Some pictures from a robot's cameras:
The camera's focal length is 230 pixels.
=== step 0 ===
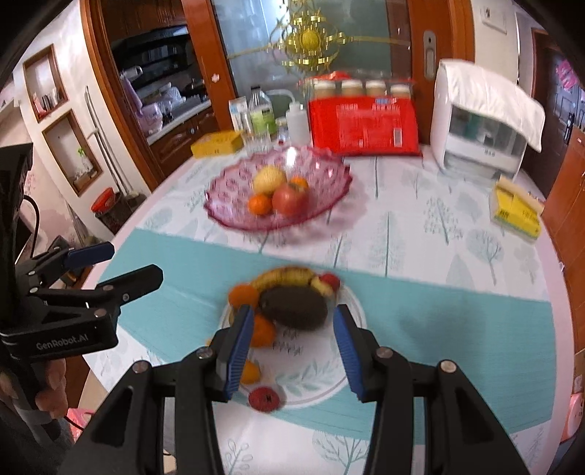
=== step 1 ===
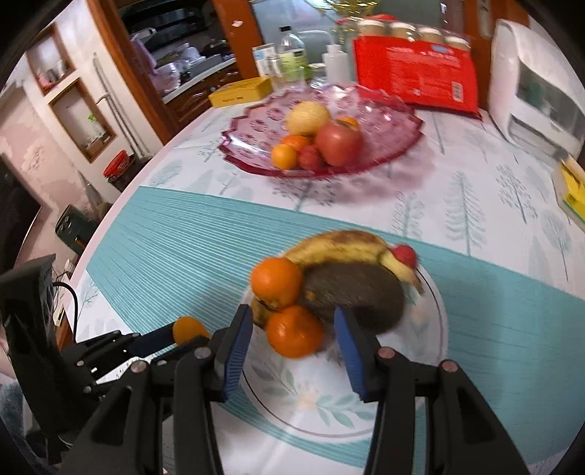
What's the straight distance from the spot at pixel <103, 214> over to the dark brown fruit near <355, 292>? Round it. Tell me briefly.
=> It comes to 69 in.
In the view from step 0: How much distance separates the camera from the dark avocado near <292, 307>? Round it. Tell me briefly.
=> It's about 10 in away.
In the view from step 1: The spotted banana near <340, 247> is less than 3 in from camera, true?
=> No
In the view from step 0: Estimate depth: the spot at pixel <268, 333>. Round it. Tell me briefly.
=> 10 in.
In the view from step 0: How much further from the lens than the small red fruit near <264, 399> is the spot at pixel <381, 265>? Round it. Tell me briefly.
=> Roughly 5 in.
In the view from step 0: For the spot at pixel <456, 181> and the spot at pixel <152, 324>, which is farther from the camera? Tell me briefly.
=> the spot at pixel <456, 181>
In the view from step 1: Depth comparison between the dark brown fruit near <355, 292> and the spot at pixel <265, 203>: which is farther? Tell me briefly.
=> The spot at pixel <265, 203> is the more distant one.
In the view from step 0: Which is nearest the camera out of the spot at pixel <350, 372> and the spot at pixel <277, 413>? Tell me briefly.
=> the spot at pixel <350, 372>
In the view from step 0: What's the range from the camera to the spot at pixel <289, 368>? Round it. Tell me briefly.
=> 10 in, roughly.
